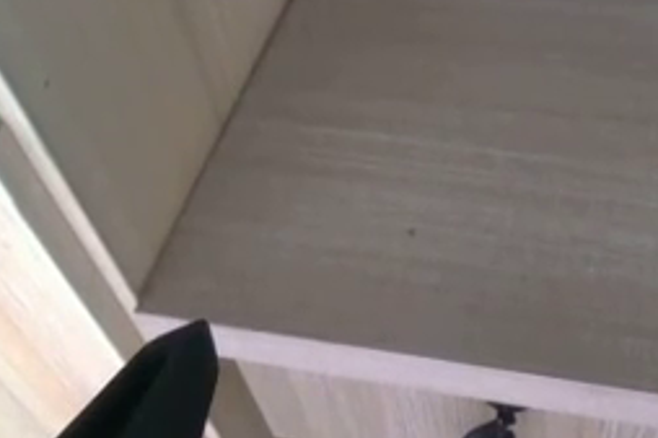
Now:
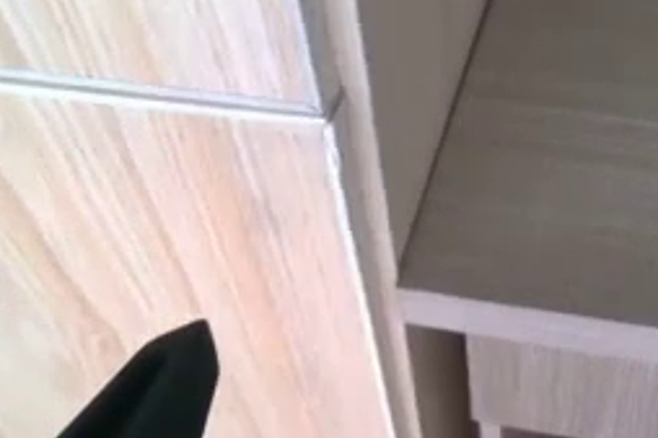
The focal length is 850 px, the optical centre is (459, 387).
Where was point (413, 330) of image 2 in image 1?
hidden
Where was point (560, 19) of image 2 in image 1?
[348, 37]
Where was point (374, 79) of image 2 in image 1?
[38, 111]
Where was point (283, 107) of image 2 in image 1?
out of view
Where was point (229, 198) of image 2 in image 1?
out of view
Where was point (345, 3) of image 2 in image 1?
out of view
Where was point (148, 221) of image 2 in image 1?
out of view
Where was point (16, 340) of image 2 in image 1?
out of view
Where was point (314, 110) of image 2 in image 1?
out of view
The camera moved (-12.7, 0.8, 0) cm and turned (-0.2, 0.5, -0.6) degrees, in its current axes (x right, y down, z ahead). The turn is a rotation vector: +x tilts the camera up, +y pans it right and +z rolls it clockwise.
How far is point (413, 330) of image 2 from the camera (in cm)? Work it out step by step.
Same point in image 1: hidden, so can't triangulate
Estimated depth ≈ 44.1 cm
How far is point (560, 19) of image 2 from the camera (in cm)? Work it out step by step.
Same point in image 1: (348, 37)
Lens distortion: small
With the camera's turn undone = (348, 37) rotated by (0.2, -0.5, 0.6) degrees = (344, 32)
Shift in x = 344 − 560 = -216 px
Pixels from centre = 344 − 459 = -115 px
Depth = (focal length × move right − pixels from centre × move ahead) ÷ shift = (850 × (-12.7) − (-115) × 0) ÷ (-216) = (-10795 − 0) ÷ (-216) = -10795 ÷ (-216) = 50.0 cm
